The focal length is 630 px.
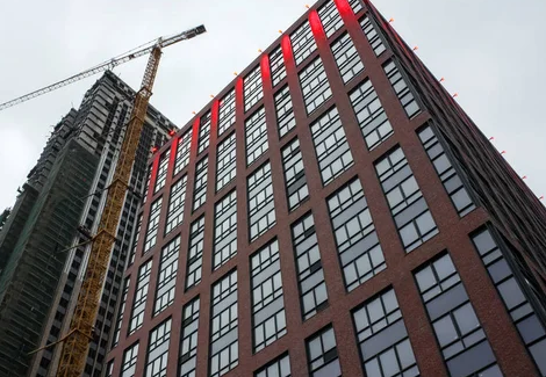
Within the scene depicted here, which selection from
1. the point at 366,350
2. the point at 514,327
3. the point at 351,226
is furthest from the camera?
the point at 351,226

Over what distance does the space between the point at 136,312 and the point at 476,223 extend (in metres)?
36.0

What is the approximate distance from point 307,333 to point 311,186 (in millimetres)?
13804

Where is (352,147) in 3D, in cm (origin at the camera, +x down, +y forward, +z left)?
(-310, 4826, -607)

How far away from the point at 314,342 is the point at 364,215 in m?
9.43

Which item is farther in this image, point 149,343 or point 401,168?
point 149,343

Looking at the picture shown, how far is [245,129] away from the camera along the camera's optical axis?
67560 millimetres

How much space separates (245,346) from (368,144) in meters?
17.3

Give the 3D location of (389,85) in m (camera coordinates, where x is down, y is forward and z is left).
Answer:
(-8.24, 50.61, -9.30)

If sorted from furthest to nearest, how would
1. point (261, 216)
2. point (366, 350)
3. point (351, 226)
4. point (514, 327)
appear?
point (261, 216) → point (351, 226) → point (366, 350) → point (514, 327)

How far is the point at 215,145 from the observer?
7131 cm

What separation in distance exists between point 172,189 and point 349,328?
40.8 metres

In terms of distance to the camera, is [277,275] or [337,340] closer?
[337,340]

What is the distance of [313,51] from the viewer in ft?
217

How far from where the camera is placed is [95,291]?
76250mm

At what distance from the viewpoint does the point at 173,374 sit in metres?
47.3

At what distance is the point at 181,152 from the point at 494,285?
5376 cm

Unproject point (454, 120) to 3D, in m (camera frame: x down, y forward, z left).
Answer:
(-6.54, 60.61, -17.37)

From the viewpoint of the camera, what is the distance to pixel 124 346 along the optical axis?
185 feet

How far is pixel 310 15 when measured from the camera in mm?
72535

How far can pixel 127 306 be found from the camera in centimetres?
6147

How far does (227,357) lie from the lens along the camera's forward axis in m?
44.1

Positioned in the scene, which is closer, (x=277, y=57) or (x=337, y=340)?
(x=337, y=340)
